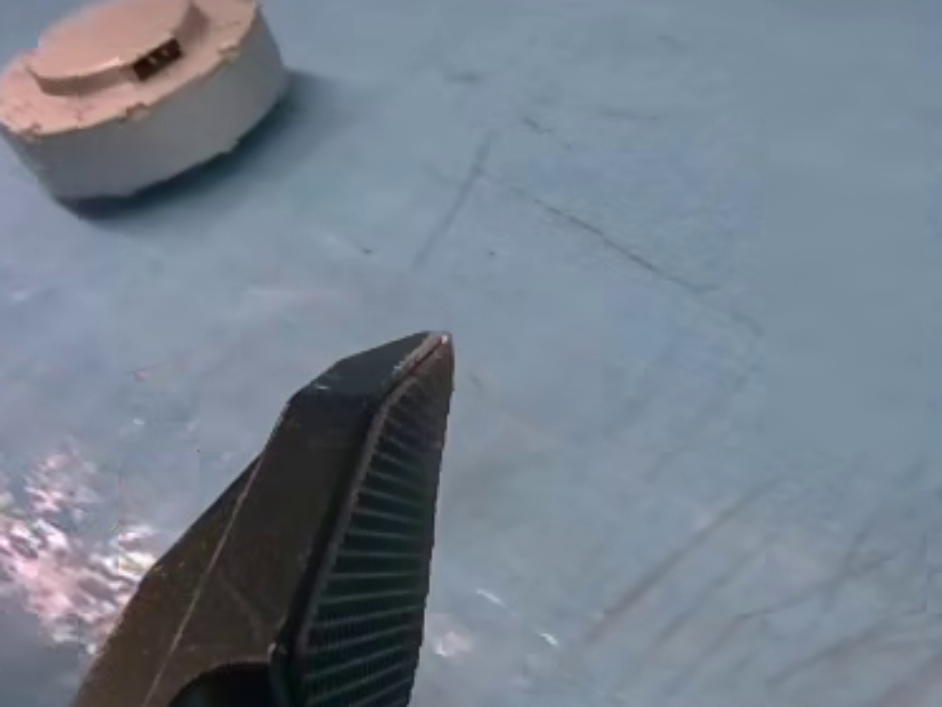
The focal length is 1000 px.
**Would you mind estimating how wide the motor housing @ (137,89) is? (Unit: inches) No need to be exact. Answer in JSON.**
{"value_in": 3}

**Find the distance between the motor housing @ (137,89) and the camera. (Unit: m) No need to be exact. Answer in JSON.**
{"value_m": 0.31}

